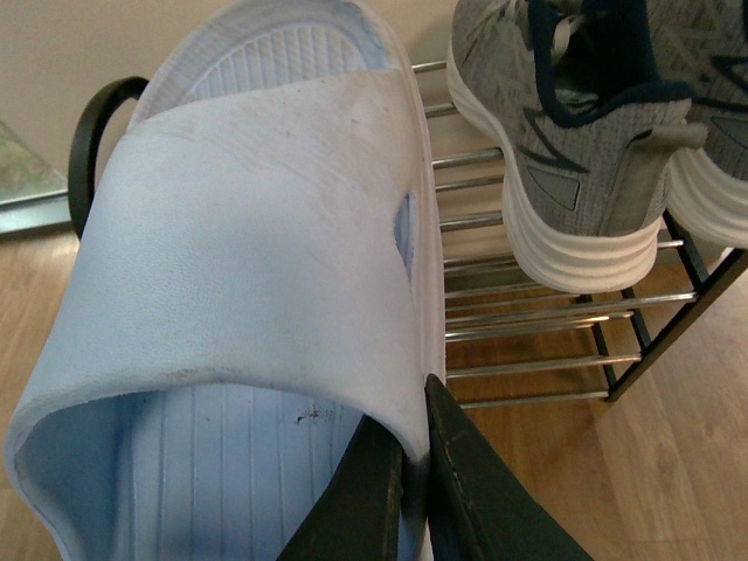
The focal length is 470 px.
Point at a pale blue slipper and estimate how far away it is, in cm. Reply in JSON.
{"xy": [258, 258], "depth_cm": 7.9}
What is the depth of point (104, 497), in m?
0.114
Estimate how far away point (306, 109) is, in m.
0.100
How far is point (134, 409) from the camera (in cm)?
12.5
